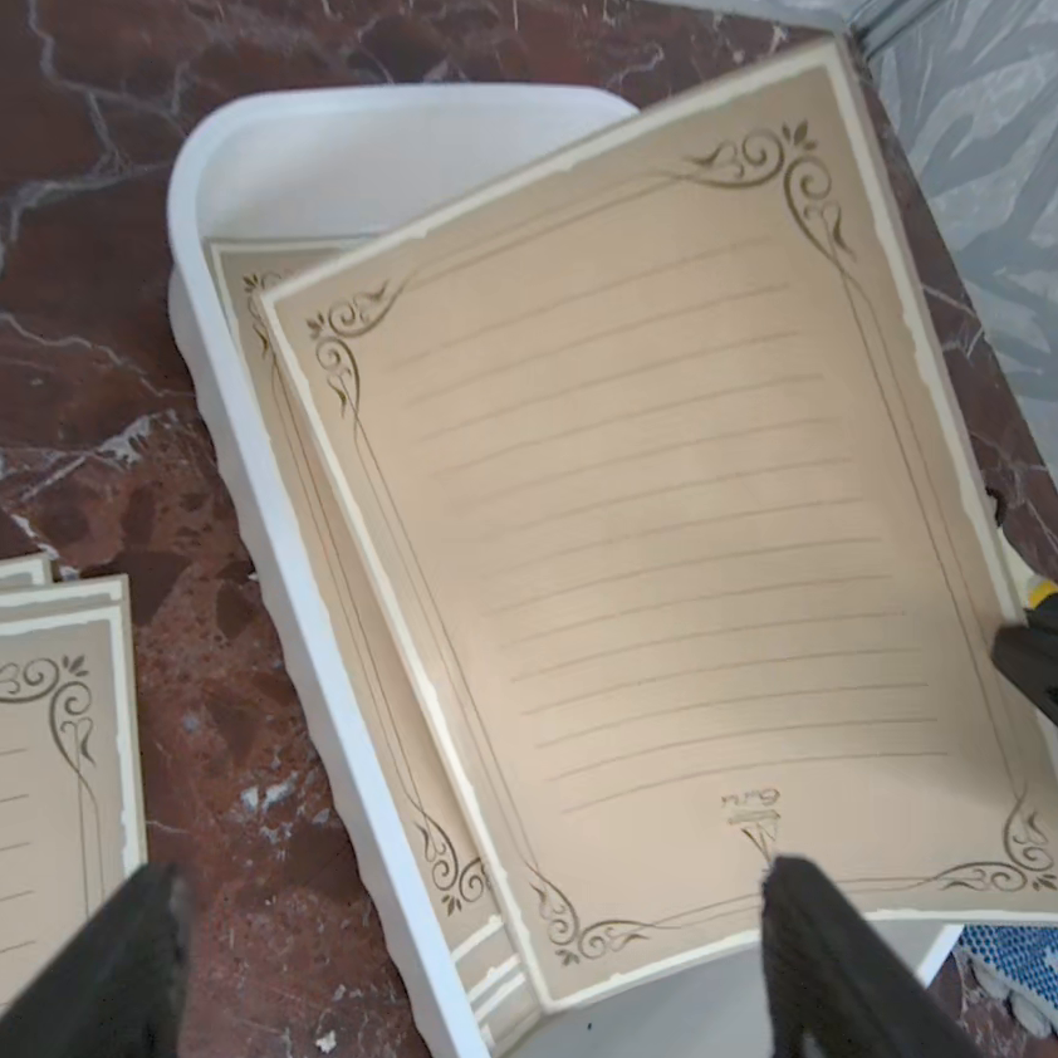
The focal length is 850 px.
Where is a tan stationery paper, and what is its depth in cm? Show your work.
Position in the image: (618, 380)
Endpoints: (403, 659), (976, 480)
Span in pixels = sqrt((976 - 403)^2 + (659 - 480)^2) = 600 px
Physical span ≈ 18.1 cm
Distance from the camera = focal length * physical span / span in pixels = 850 * 18.1 / 600 = 25.6 cm
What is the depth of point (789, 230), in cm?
20.3
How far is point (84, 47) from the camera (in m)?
0.33
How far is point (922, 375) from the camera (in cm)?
20.2
